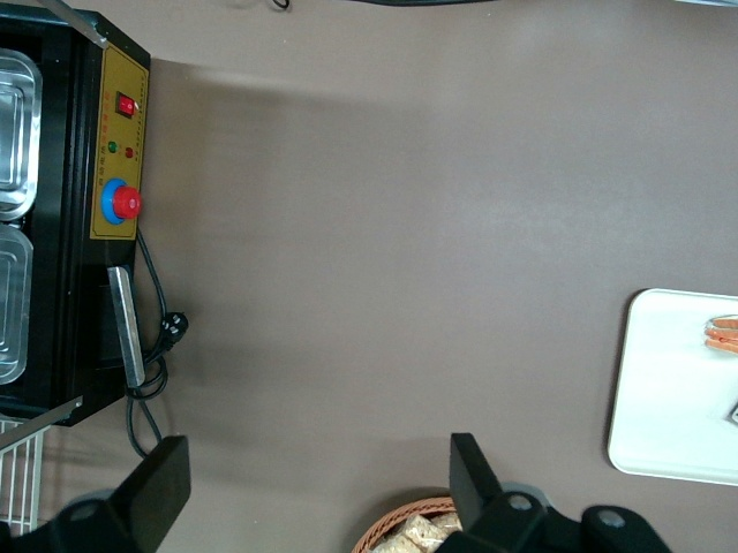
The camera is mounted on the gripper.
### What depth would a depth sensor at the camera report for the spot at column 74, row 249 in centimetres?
approximately 46.2 centimetres

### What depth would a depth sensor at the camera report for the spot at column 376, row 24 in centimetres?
approximately 56.2 centimetres

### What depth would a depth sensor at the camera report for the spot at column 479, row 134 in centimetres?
approximately 56.7 centimetres

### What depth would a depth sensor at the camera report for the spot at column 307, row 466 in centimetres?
approximately 61.0 centimetres

